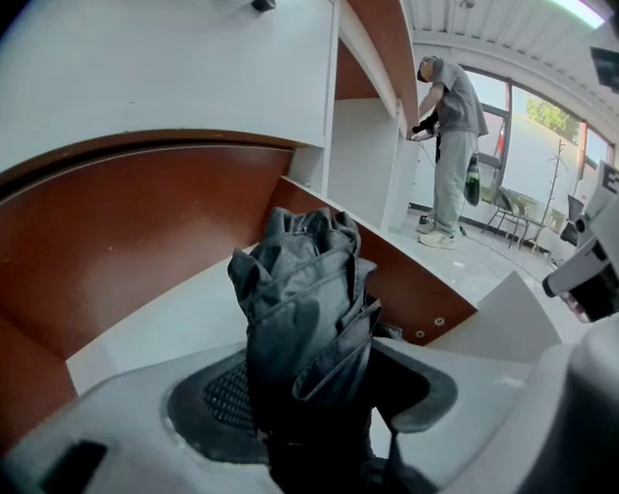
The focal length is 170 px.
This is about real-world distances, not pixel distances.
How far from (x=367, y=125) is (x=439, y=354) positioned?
71.3 centimetres

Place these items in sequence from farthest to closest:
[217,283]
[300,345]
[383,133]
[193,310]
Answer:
[383,133], [217,283], [193,310], [300,345]

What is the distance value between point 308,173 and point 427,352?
0.644 ft

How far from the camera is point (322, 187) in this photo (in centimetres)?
18.9

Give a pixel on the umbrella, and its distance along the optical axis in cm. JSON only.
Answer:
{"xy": [301, 311], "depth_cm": 7.6}

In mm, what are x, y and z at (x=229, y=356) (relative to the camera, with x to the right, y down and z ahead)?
(-43, 58, 74)

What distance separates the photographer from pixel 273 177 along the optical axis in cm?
18.6

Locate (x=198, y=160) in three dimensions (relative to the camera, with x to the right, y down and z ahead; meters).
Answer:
(-0.082, -0.065, 0.106)

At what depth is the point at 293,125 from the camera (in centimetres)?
12.1

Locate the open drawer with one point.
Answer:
[117, 239]

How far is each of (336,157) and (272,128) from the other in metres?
0.634

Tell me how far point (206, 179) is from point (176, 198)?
28mm

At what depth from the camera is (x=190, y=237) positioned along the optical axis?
0.139 m

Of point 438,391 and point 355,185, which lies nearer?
point 438,391

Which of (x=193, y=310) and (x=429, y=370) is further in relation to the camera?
(x=193, y=310)

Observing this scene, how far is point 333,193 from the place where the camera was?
28.39 inches

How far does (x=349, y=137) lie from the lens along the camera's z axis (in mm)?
591

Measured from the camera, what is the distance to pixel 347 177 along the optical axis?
66.0cm

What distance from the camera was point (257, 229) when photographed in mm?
216
